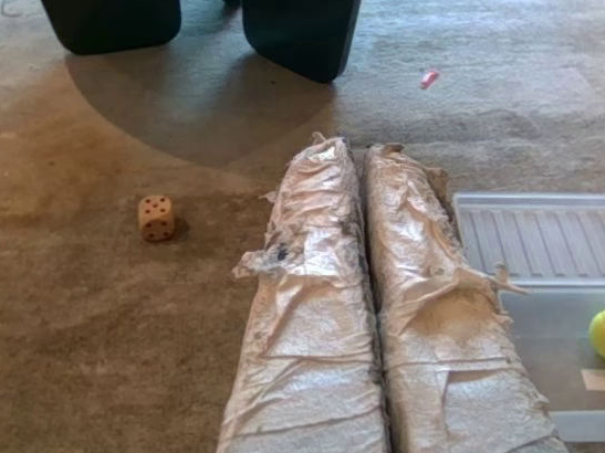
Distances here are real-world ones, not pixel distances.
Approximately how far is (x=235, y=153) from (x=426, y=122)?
0.35m

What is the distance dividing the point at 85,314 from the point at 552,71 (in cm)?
101.2

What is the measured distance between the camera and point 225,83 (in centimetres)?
137.0

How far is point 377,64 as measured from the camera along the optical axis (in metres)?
1.43

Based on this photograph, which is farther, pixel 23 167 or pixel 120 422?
pixel 23 167

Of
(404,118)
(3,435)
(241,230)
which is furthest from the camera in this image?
(404,118)

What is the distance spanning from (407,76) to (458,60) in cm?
13.1

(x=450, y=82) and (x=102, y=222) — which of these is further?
(x=450, y=82)

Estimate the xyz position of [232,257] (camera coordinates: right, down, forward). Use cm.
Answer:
(-10.2, 4.7, 104.1)

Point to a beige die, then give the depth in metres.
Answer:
(157, 218), 1.036 metres

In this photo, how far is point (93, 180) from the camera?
1.16 meters

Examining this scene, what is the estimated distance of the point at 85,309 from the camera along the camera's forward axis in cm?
97.5

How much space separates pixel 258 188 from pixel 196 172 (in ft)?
0.37

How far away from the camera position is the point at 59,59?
56.23 inches

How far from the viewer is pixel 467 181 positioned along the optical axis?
1.18 meters

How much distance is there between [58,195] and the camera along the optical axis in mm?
1139

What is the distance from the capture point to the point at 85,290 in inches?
39.39

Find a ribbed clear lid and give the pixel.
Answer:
(555,238)

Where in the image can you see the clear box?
(557, 355)

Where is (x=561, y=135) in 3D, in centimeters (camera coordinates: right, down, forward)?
(46.1, -16.2, 127.3)
